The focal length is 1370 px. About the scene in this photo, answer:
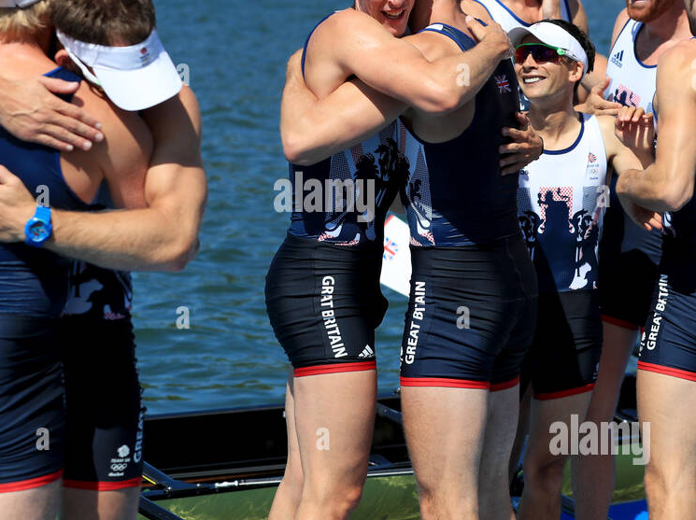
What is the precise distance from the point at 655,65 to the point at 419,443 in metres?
1.89

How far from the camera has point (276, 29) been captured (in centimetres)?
2687

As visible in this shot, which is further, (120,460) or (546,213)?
(546,213)

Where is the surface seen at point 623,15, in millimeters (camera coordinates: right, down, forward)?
(1025, -911, 5104)

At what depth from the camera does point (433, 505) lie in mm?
3768

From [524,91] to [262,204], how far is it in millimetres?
9034

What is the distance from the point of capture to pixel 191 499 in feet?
17.7

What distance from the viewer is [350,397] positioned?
378cm

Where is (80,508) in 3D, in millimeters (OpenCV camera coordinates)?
(-642, 597, 3291)

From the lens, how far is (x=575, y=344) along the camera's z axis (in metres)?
4.38

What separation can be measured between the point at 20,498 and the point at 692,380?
2.09 meters

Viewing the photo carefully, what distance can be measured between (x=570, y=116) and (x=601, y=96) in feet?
1.27

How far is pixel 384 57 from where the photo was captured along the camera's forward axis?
3.53 m

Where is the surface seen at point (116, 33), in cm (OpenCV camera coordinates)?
(-51, -50, 298)

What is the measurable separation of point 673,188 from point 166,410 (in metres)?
5.16

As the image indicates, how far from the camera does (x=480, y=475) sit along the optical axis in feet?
12.9

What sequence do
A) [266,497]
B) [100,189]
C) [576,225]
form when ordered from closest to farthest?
[100,189] < [576,225] < [266,497]

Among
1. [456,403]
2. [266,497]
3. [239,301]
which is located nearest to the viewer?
[456,403]

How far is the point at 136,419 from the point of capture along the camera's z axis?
10.9ft

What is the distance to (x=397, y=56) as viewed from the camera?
3.52 meters

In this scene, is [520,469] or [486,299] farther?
[520,469]

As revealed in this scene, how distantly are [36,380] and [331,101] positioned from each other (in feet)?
3.66

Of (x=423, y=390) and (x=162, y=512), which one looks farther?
(x=162, y=512)
